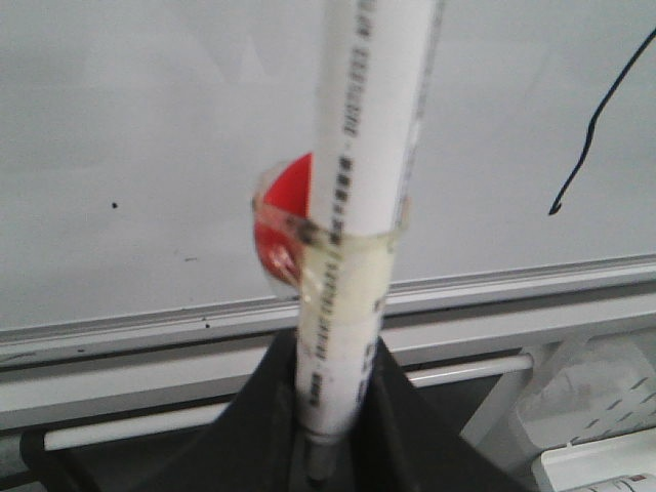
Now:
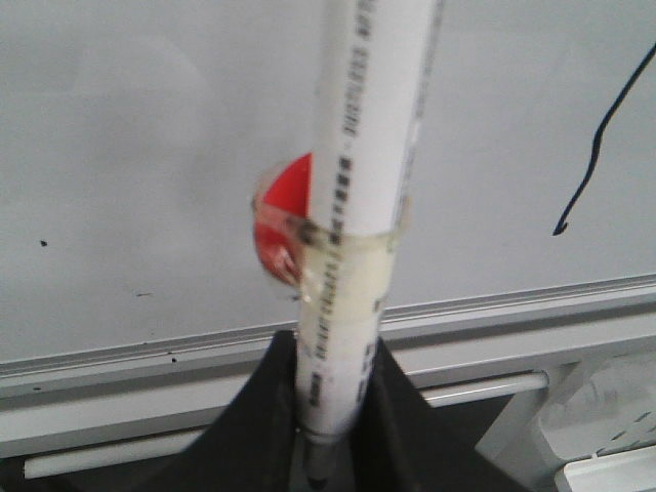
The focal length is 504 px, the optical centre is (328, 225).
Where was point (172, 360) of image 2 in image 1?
[206, 326]
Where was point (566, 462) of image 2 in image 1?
[543, 450]
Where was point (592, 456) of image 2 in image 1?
[567, 445]
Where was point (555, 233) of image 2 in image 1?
[550, 213]
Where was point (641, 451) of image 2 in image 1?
[611, 441]
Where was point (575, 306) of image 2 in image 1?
[563, 285]
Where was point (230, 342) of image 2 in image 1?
[258, 310]
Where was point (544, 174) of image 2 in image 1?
[545, 158]
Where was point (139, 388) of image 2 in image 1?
[164, 359]
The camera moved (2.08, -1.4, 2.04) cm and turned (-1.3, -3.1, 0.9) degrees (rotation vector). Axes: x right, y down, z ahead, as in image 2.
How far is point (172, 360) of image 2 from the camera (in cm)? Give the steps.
Match in image 1: (206, 326)
Lens distortion: small
With the camera's turn undone = (206, 326) rotated by (1.3, 3.1, -0.9) degrees = (236, 315)
Disparity in x = 236 - 172 = 64 px
Pixels from centre = 236 - 328 = -92 px
Depth = (focal length * move right - pixels from centre * move ahead) / disparity = (504 * 2.08 - (-92) * 2.04) / 64 = (1048.32 - (-187.68)) / 64 = 1236 / 64 = 19.3 cm
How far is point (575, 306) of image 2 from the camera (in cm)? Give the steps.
Match in image 1: (563, 285)
Lens distortion: small
With the camera's turn undone = (563, 285) rotated by (1.3, 3.1, -0.9) degrees = (597, 271)
Disparity in y = 271 - 306 = -35 px
Pixels from centre = 271 - 225 = 46 px
Depth = (focal length * move down - pixels from centre * move ahead) / disparity = (504 * (-1.4) - 46 * 2.04) / (-35) = (-705.6 - 93.84) / (-35) = -799.44 / (-35) = 22.8 cm
